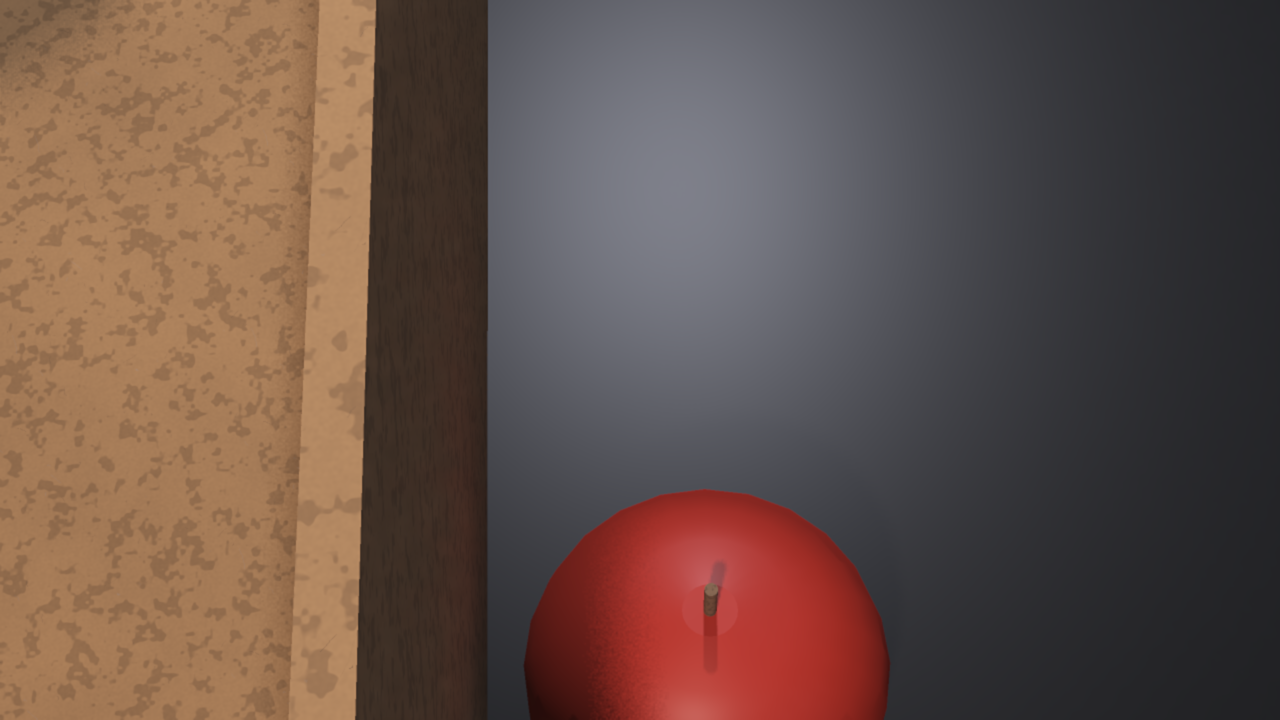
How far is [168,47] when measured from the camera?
1.823 ft

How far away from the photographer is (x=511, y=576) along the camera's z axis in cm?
49.3

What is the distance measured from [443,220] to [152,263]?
15.2cm

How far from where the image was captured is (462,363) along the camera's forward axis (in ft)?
1.426

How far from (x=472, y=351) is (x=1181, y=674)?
166 mm

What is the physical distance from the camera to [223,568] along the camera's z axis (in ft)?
1.611

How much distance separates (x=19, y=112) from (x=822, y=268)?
0.197 meters

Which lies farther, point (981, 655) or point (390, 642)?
point (981, 655)

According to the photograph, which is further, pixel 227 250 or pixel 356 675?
pixel 227 250

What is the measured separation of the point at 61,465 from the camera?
0.503 metres

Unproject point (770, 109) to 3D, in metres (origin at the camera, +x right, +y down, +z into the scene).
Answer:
(0.032, -0.061, 0.550)

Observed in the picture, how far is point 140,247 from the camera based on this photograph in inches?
20.83

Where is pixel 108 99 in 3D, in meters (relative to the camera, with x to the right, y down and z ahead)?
(-0.129, -0.063, 0.549)

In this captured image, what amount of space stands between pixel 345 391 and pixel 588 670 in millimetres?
165

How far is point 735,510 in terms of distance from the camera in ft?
1.428

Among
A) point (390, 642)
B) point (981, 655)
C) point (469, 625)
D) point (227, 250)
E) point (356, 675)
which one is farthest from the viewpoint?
point (227, 250)

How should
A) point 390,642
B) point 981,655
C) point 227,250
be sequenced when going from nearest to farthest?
1. point 390,642
2. point 981,655
3. point 227,250

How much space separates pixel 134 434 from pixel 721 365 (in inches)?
5.24

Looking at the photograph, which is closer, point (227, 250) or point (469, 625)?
point (469, 625)

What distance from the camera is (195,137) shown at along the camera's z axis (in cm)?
54.3

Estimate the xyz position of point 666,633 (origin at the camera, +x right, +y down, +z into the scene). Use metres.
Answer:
(0.005, 0.050, 0.417)

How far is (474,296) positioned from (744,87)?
4.35 inches

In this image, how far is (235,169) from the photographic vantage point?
53.9 centimetres
